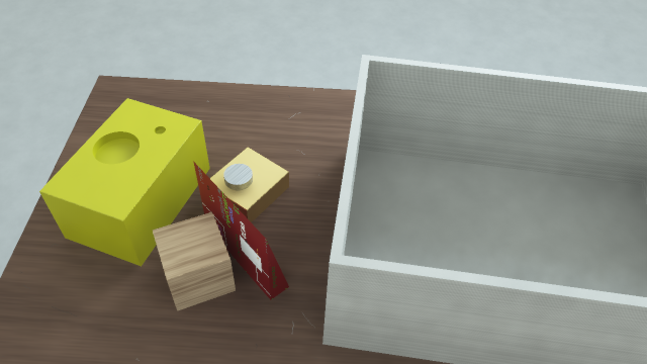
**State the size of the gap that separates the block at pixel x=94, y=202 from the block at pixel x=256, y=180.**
around 0.016 meters

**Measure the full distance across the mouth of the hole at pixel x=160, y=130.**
around 0.010 meters

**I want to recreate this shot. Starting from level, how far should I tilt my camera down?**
around 49°

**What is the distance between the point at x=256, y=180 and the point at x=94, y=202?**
around 0.147 meters

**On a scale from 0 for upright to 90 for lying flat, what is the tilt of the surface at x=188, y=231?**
around 90°

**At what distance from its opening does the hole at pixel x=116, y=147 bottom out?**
around 0.009 meters

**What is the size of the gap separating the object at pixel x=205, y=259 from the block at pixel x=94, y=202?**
around 0.016 meters

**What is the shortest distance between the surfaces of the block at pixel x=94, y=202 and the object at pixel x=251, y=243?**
around 0.033 meters

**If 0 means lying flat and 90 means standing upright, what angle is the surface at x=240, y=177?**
around 0°

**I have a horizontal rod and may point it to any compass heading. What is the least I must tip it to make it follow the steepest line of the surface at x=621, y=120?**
around 90°

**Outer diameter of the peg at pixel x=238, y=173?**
around 0.027 meters

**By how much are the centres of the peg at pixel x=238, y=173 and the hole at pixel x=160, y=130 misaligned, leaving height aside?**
around 0.073 meters

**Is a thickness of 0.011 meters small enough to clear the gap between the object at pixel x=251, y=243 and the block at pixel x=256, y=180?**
no

